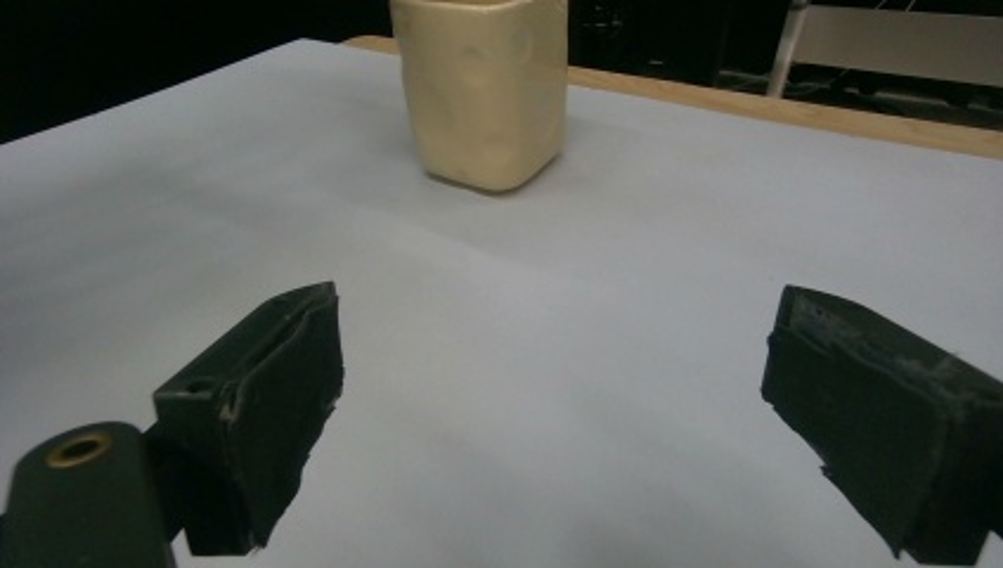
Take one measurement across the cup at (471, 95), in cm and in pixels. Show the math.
Physical size ≈ 9.6 cm
Edge pixels: (408, 95), (564, 95)
Size in the image = 564 - 408 = 156 px
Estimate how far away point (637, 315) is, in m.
0.238
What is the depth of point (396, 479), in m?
0.186
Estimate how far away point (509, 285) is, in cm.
26.1
